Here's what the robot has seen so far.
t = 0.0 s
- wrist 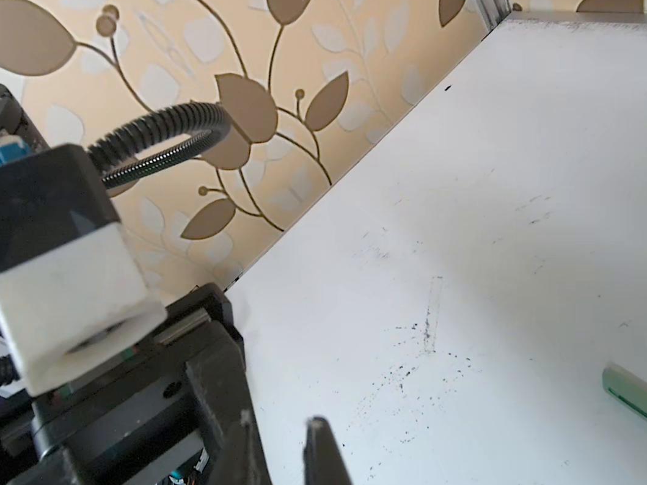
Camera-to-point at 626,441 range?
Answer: 32.5 centimeters
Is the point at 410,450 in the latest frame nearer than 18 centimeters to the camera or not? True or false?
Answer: false
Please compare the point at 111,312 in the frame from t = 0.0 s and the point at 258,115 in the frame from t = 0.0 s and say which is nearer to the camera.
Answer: the point at 111,312 in the frame from t = 0.0 s
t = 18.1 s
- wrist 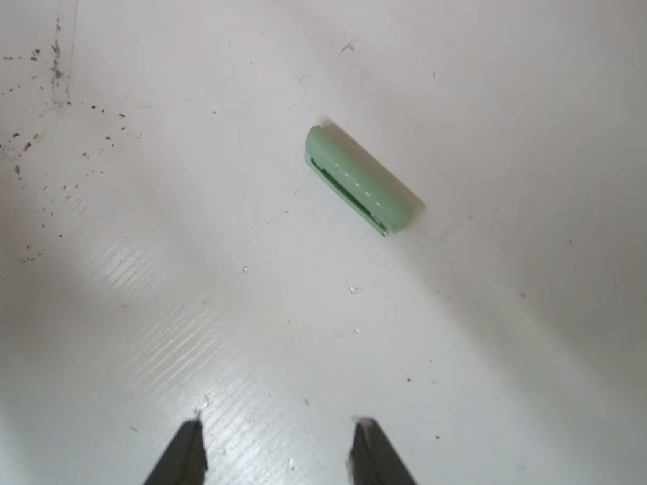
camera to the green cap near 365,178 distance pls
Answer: 18.7 centimeters
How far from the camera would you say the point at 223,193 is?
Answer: 20.2 centimeters
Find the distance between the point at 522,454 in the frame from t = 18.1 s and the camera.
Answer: 19.1 centimeters
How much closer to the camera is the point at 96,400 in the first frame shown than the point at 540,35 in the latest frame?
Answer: 4.7 centimeters
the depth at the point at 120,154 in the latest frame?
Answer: 20.7 centimeters
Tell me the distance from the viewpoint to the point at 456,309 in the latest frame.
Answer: 19.2 centimeters
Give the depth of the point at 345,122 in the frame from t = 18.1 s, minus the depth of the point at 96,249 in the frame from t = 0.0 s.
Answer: 10.7 centimeters
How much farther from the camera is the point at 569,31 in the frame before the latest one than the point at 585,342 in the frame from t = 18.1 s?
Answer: 41.2 centimeters
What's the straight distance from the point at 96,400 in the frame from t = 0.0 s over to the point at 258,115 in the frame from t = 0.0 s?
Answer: 60.6 centimeters
